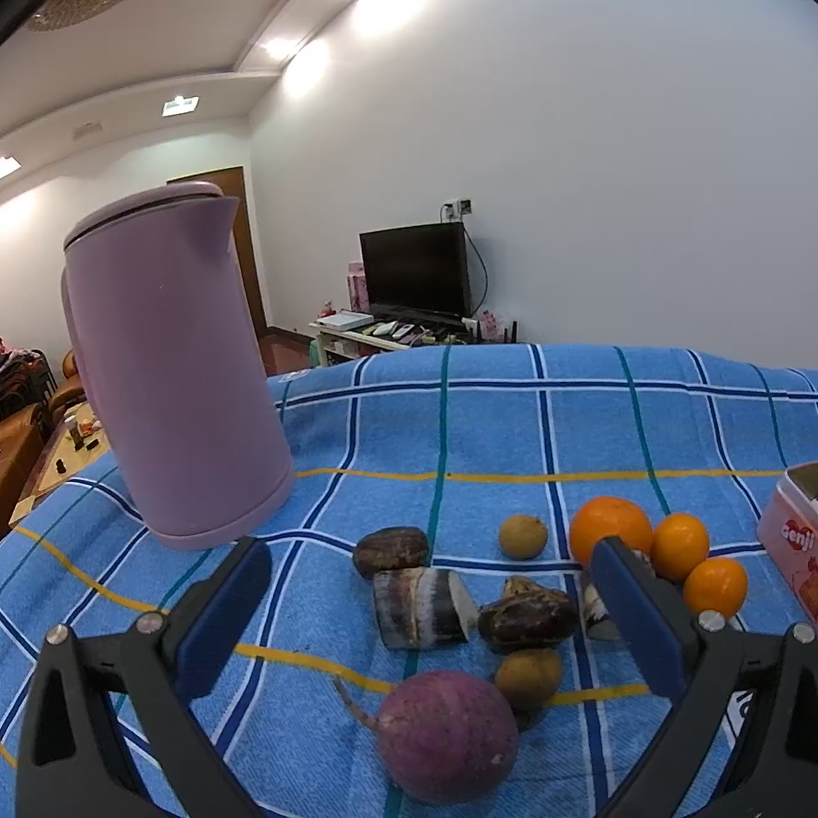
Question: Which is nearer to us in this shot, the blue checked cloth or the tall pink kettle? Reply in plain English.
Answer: In the depth comparison of the blue checked cloth and the tall pink kettle, the closer one is the tall pink kettle.

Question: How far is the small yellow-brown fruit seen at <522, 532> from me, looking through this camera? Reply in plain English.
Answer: The distance from the camera to the small yellow-brown fruit seen at <522, 532> is 7.8 in.

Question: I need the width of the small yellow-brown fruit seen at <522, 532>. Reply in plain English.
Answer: From the image, the width of the small yellow-brown fruit seen at <522, 532> is estimated at 1.1 in.

